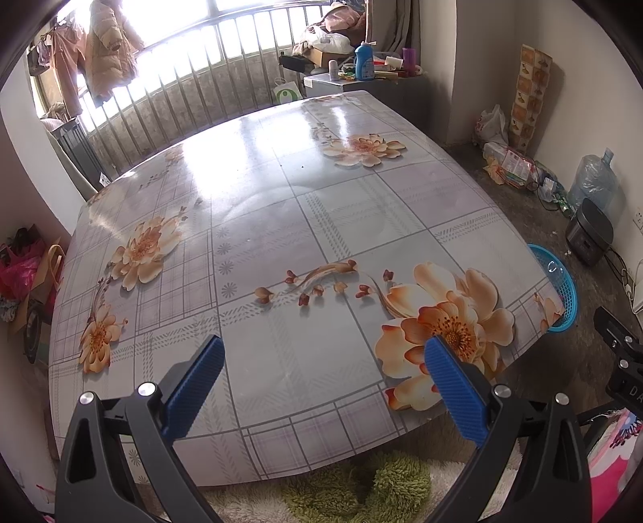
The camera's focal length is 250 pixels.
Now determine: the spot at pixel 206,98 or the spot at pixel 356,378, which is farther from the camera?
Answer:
spot at pixel 206,98
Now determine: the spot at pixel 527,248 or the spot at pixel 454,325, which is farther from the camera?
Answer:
spot at pixel 527,248
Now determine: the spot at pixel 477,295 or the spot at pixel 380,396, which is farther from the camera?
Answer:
spot at pixel 477,295
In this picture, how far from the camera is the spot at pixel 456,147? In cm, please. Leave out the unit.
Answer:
117.8
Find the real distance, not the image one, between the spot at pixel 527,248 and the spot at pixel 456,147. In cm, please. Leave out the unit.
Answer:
134.7
